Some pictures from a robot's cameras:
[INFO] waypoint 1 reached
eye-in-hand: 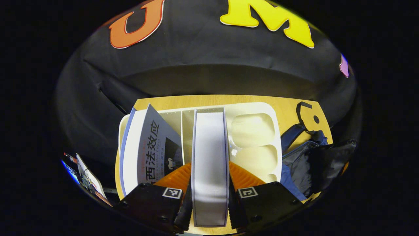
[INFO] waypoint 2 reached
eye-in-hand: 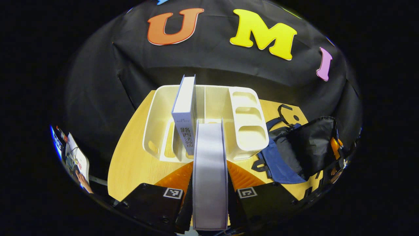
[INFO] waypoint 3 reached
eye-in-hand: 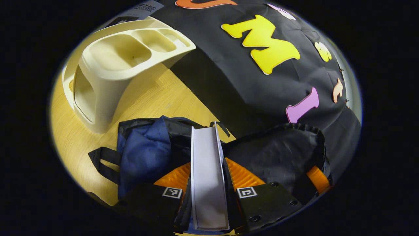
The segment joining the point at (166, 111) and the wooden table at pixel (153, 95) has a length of 7.2 centimetres.
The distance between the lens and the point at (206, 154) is 12.4 centimetres.
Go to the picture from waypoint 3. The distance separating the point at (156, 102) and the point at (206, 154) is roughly 24.0 centimetres.
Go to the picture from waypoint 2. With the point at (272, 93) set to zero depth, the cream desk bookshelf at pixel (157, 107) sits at -24.4 centimetres.
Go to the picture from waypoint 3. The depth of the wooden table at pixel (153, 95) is 27.5 centimetres.
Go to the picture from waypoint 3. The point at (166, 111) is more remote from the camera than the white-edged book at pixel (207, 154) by 16.9 centimetres.
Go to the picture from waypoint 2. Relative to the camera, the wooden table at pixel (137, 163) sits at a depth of 29.0 centimetres.
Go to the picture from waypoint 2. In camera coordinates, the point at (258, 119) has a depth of 29.4 centimetres.
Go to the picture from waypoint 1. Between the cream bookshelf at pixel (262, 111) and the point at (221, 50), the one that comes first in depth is the cream bookshelf at pixel (262, 111).
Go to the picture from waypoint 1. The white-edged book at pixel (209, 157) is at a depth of 11.4 centimetres.
